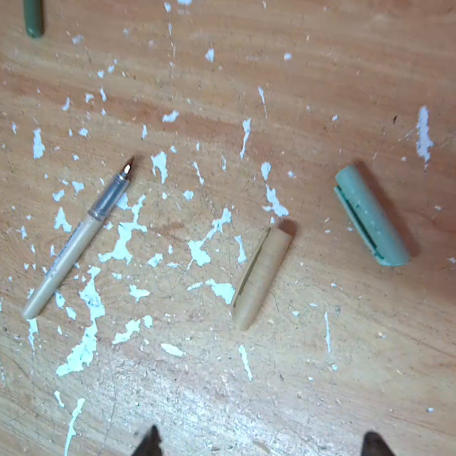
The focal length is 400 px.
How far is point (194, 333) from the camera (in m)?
0.245
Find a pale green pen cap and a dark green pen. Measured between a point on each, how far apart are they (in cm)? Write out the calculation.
Pale green pen cap: pixel (375, 228), depth ~ 21.4 cm
Dark green pen: pixel (34, 18), depth ~ 28.3 cm
Offset in the image plane ~ 26.2 cm
Depth offset = 28.3 - 21.4 = 6.9 cm
Distance = sqrt(offset in the image plane**2 + depth offset**2) = sqrt(26.2**2 + 6.9**2) = 27.1 cm
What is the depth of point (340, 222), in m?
0.230
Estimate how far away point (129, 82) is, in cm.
26.9
